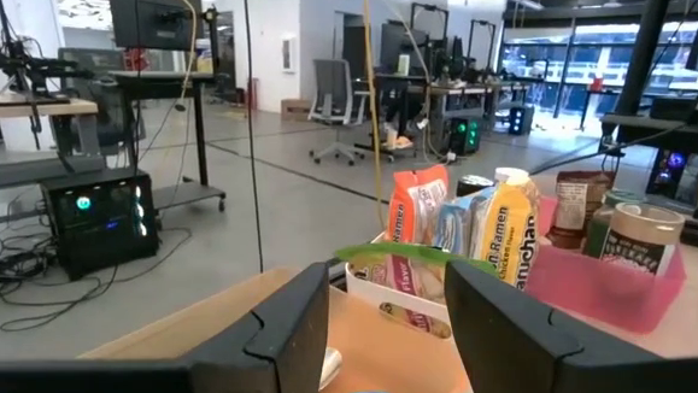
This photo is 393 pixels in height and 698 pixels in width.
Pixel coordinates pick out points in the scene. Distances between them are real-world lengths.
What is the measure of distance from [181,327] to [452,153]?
14.984ft

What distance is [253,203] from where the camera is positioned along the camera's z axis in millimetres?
3059

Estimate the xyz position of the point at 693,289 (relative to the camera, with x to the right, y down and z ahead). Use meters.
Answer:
(0.420, 0.114, 0.469)

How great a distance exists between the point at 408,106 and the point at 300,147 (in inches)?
55.98

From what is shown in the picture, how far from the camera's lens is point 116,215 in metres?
2.057

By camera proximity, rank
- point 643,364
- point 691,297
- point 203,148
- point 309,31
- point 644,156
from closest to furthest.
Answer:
point 643,364
point 691,297
point 203,148
point 644,156
point 309,31

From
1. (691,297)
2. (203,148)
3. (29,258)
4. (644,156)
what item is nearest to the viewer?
(691,297)

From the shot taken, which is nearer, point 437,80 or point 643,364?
point 643,364

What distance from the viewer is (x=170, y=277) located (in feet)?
6.499

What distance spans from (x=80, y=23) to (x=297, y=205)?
130.25 inches

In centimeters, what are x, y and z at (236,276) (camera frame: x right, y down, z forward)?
(-58.6, 41.9, 202.7)

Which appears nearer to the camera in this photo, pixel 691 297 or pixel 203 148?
pixel 691 297

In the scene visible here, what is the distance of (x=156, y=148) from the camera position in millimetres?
3815

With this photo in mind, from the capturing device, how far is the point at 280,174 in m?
3.839

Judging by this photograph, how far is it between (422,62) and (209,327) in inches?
178.31

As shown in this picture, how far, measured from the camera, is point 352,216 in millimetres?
2893

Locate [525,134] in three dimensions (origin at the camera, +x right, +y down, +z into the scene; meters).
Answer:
(2.439, -0.860, 5.418)

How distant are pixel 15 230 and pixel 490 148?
4.664 meters

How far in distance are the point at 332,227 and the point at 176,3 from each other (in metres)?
1.682

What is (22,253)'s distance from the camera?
1.993 metres

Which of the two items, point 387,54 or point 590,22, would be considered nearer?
point 387,54

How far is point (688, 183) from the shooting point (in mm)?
3186

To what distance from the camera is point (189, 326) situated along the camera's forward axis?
0.292 metres
